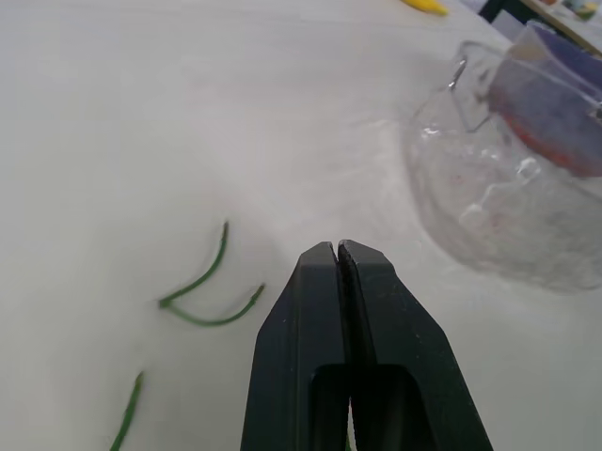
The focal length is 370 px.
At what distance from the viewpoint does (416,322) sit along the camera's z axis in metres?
0.065

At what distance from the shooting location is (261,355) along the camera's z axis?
2.49 inches

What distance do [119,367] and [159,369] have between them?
1.2 centimetres

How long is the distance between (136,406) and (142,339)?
0.071ft

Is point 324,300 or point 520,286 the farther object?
point 520,286

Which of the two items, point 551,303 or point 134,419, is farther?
point 551,303

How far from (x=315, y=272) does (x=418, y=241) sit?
160 millimetres

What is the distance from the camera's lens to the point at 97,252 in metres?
0.139

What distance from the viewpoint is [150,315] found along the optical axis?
5.25 inches

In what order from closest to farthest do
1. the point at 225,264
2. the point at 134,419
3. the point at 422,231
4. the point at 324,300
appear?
the point at 324,300 < the point at 134,419 < the point at 225,264 < the point at 422,231

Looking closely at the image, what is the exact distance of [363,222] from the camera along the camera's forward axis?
212mm

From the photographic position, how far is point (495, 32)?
0.642 m

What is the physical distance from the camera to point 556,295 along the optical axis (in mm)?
244

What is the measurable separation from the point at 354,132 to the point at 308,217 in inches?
3.85

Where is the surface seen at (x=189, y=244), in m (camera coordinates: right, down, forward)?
(-0.048, 0.008, 0.157)

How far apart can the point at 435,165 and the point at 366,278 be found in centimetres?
23.1

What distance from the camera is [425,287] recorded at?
20.0 centimetres

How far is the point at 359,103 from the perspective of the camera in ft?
0.952

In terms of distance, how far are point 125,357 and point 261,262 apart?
66 millimetres

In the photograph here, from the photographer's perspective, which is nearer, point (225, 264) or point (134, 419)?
point (134, 419)

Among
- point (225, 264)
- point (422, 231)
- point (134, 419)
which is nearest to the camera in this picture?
point (134, 419)

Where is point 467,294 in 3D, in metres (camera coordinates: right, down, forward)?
(0.095, 0.040, 0.211)

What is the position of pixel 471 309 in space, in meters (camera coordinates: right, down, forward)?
(0.095, 0.047, 0.205)
